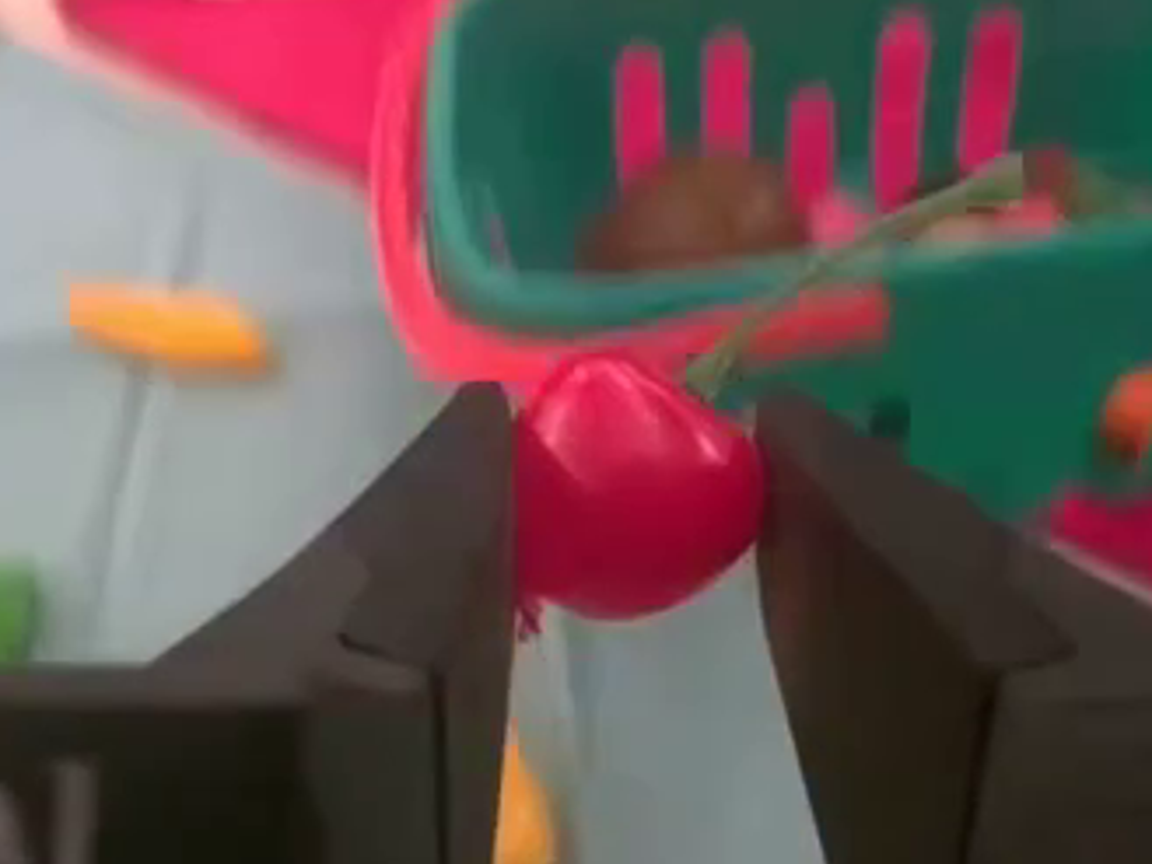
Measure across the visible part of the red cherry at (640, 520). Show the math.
Real size ~ 2.1 cm
Opposite edges: (640, 365), (640, 613)
Apparent size = 613 - 365 = 248 px
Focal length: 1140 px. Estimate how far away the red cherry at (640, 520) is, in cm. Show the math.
Depth = focal length * real size / apparent size = 1140 * 2.1 / 248 = 9.7 cm
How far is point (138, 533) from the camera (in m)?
0.288
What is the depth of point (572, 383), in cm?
9.9
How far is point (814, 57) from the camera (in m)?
0.333
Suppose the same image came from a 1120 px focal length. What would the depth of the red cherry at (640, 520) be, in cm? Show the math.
Depth = focal length * real size / apparent size = 1120 * 2.1 / 248 = 9.5 cm
